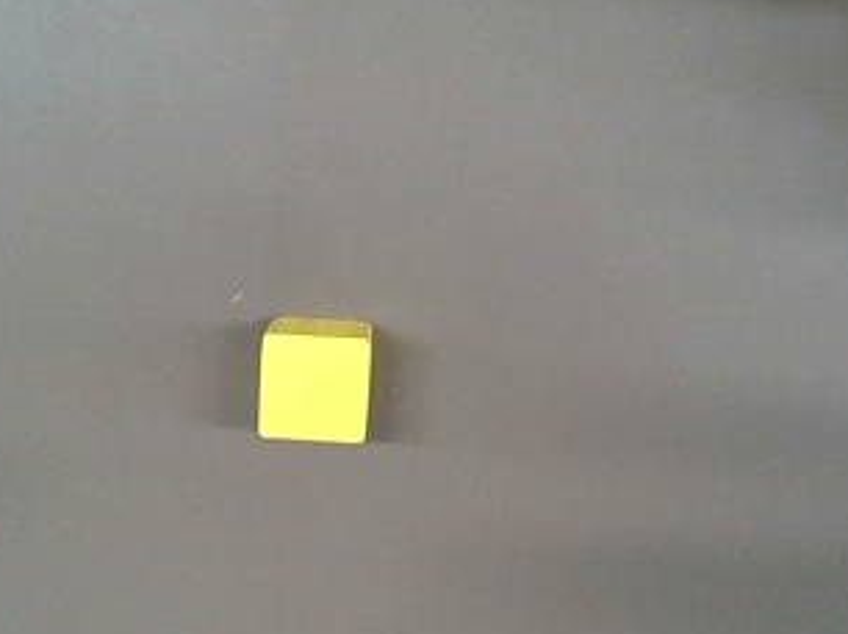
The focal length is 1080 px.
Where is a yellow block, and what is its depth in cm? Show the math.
Location: (311, 358)
Edges: (262, 376), (370, 382)
Size in pixels = sqrt((370 - 262)^2 + (382 - 376)^2) = 108 px
Real size: about 4.9 cm
Depth = focal length * real size / size in pixels = 1080 * 4.9 / 108 = 49.0 cm
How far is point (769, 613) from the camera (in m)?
0.548
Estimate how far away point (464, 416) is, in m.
0.536
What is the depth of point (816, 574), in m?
0.543
